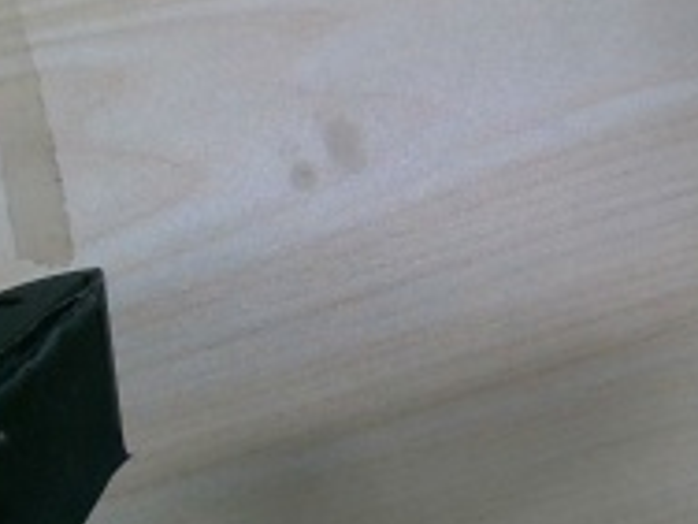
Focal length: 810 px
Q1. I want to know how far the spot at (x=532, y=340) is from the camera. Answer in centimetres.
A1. Somewhere near 12.9 cm.

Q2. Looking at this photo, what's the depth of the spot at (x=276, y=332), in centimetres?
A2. Depth: 13.3 cm.

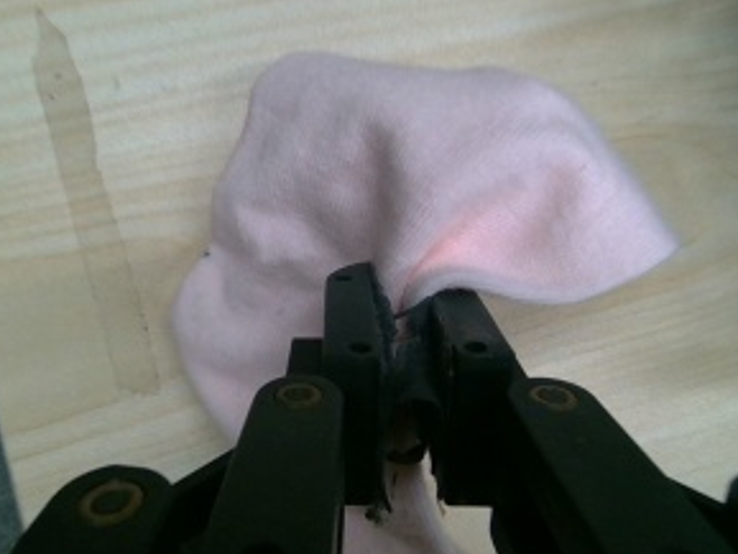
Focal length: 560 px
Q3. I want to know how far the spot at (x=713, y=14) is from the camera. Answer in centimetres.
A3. Somewhere near 14.6 cm.

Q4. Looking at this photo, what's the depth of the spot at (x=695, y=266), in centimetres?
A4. Depth: 14.3 cm.

